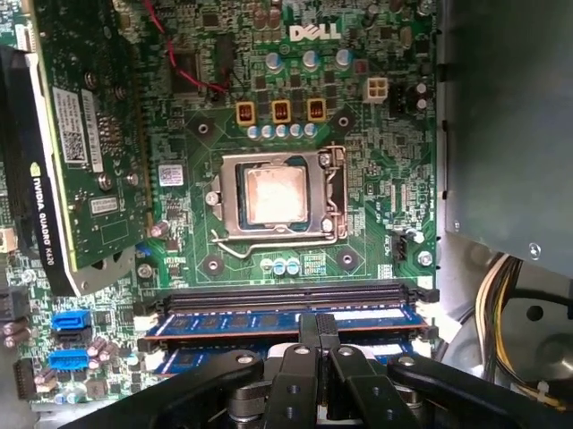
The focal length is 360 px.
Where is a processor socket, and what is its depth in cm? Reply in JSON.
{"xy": [276, 197], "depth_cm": 19.0}
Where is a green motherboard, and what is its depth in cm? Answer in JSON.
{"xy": [376, 152], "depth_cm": 19.1}
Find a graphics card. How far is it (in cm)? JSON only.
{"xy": [90, 144], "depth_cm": 13.8}
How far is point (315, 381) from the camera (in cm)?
9.5
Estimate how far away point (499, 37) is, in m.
0.146
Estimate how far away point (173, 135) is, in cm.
19.1
